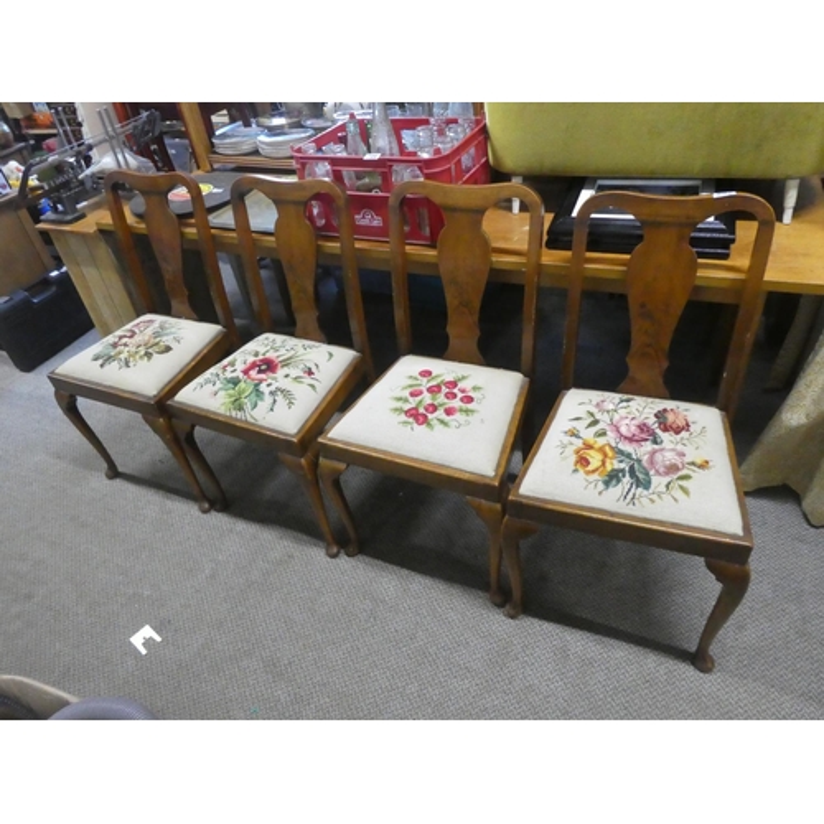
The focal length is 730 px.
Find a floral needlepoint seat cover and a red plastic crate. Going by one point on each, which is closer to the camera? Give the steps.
Floral needlepoint seat cover: pixel (638, 460), depth ≈ 153.0 cm
Red plastic crate: pixel (381, 180), depth ≈ 189.6 cm
Comparison: 153.0 < 189.6
Answer: floral needlepoint seat cover
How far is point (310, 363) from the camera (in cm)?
194.7
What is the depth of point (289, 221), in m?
1.945
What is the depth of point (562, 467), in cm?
153.8
